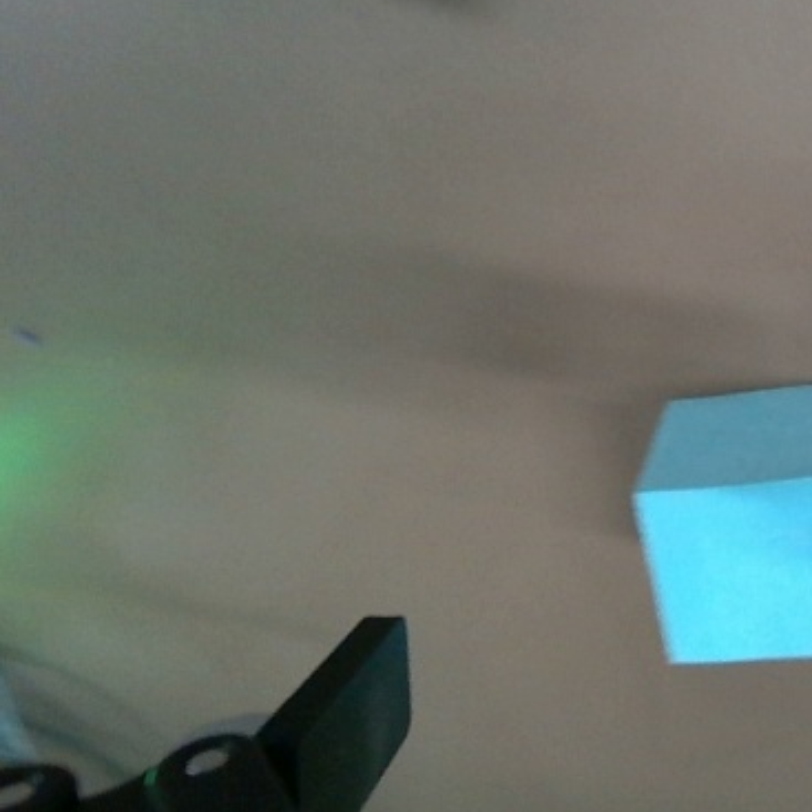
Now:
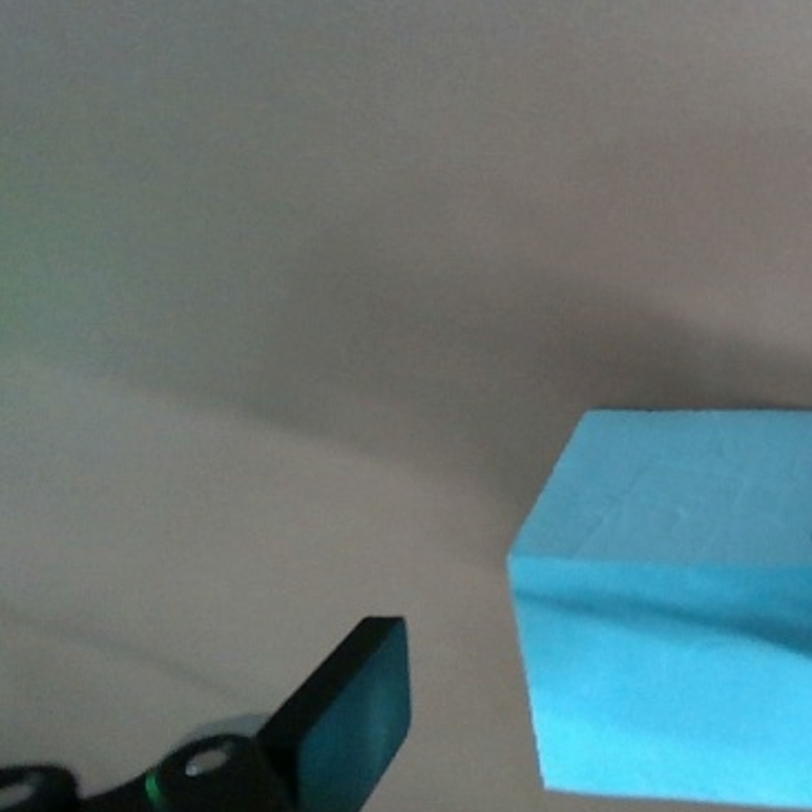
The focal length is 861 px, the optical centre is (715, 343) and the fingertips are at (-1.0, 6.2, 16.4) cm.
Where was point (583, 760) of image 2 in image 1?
[699, 636]
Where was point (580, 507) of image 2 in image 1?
[679, 460]
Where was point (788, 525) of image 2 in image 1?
out of view
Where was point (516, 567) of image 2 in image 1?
[641, 500]
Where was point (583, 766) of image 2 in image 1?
[699, 641]
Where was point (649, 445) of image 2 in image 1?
[719, 417]
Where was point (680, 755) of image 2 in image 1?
[768, 625]
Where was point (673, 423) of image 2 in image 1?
[734, 401]
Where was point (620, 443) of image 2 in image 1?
[699, 418]
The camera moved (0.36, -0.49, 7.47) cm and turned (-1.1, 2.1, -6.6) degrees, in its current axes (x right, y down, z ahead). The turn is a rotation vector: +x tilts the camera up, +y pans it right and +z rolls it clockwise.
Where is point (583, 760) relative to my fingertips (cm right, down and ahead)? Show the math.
Match in image 1: (699, 636)
Lens distortion: small
With the camera's turn undone = (699, 636) rotated by (1.1, -2.1, 6.6) degrees = (635, 613)
Parallax in y = 613 - 760 = -147 px
Pixels from centre = 613 - 343 = 270 px
Depth = (focal length · move down - pixels from centre · move ahead) / parallax = (861 · (-0.49) - 270 · 7.47) / (-147) = (-421.89 - 2016.9) / (-147) = -2438.79 / (-147) = 16.6 cm
Right of the camera = (x - centre x) · depth / focal length = (583 - 715) · 16.6 / 861 = -2.5 cm
Down from the camera = (y - centre y) · depth / focal length = (760 - 343) · 16.6 / 861 = 8.0 cm
From the fingertips = (right, down, depth) - fingertips = (-2.5, 8.0, 16.6) - (-1.0, 6.2, 16.4) = (-1.5, 1.8, 0.2) cm
Would closing now pinch that exact spot? no
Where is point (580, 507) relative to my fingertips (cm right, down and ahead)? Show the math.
Match in image 1: (679, 460)
Lens distortion: small
With the camera's turn undone = (679, 460) rotated by (1.1, -2.1, 6.6) degrees = (635, 437)
Parallax in y = 437 - 507 = -70 px
Pixels from centre = 437 - 343 = 94 px
Depth = (focal length · move down - pixels from centre · move ahead) / parallax = (861 · (-0.49) - 94 · 7.47) / (-70) = (-421.89 - 702.18) / (-70) = -1124.07 / (-70) = 16.1 cm
Right of the camera = (x - centre x) · depth / focal length = (580 - 715) · 16.1 / 861 = -2.5 cm
Down from the camera = (y - centre y) · depth / focal length = (507 - 343) · 16.1 / 861 = 3.1 cm
From the fingertips = (right, down, depth) - fingertips = (-2.5, 3.1, 16.1) - (-1.0, 6.2, 16.4) = (-1.5, -3.1, -0.3) cm
Would closing now pinch that exact spot? no
